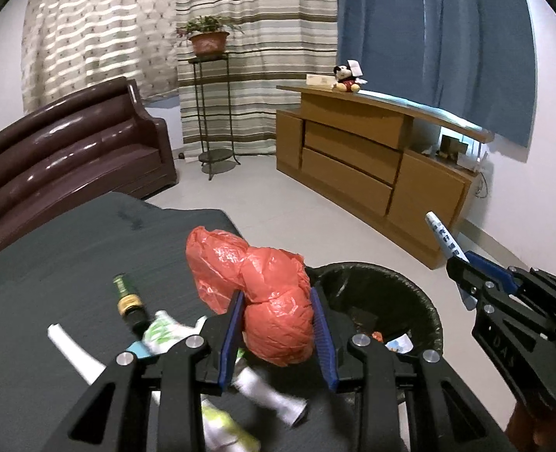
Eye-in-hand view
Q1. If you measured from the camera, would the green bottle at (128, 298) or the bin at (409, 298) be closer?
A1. The green bottle.

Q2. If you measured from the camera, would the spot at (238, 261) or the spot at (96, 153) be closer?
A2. The spot at (238, 261).

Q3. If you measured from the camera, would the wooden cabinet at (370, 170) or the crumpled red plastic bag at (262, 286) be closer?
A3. The crumpled red plastic bag.

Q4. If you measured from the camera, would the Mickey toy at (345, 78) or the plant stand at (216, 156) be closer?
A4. The Mickey toy.

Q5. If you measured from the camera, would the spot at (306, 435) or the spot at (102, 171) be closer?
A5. The spot at (306, 435).

